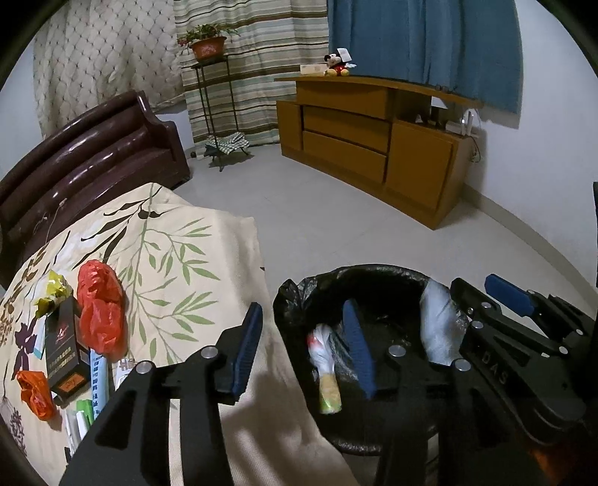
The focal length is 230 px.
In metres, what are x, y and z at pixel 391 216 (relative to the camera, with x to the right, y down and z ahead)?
(0.480, -0.188, 1.164)

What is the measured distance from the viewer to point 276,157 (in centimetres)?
182.0

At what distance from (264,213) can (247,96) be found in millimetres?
1259

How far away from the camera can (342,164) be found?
1341mm

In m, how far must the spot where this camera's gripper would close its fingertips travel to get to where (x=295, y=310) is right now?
0.153

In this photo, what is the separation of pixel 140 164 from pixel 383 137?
1.624m

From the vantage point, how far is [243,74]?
4.995ft

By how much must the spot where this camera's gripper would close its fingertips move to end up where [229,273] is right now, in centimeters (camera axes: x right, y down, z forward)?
(-5.8, -1.7, 4.7)

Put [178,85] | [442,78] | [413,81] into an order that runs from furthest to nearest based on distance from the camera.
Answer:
[178,85]
[413,81]
[442,78]

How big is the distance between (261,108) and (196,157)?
83.3 centimetres

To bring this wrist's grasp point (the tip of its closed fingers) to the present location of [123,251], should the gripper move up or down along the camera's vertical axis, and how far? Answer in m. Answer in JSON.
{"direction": "up", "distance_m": 0.035}

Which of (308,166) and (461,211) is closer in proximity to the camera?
(461,211)

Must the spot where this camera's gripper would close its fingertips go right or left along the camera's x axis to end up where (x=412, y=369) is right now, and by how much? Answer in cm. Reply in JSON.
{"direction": "right", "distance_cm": 3.9}

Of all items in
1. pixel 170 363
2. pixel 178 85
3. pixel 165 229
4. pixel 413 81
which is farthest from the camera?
pixel 178 85

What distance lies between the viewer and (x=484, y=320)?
91mm

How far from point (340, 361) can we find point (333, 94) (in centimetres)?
126.0

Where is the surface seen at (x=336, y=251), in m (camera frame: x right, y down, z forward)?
(0.150, -0.001, 1.015)

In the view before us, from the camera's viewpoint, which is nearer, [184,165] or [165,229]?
[165,229]

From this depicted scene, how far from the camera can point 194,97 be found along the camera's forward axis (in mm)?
1613

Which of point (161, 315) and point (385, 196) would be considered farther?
point (385, 196)

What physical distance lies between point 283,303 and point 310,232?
850 mm

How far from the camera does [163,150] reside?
142.0 cm

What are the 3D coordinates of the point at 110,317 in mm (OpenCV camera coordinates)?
(-145, 50, 121)

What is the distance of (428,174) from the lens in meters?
0.913

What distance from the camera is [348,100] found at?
99.3cm

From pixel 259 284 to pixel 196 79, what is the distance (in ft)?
7.400

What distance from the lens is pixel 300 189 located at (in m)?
1.406
